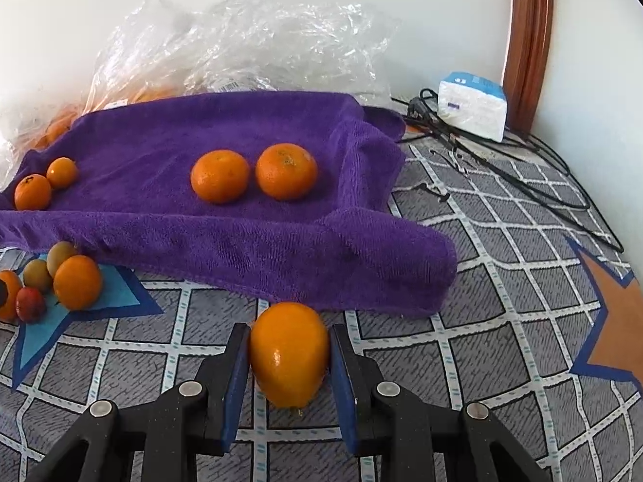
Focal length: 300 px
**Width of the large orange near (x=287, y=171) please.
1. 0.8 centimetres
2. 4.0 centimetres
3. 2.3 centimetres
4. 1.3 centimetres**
2

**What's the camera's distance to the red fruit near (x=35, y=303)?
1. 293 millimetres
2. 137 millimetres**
2

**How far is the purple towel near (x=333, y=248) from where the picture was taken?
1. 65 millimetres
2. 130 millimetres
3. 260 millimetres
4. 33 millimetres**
2

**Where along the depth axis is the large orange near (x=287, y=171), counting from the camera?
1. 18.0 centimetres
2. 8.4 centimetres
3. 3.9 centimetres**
1

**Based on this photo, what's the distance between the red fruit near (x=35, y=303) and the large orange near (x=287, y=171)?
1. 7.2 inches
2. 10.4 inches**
1

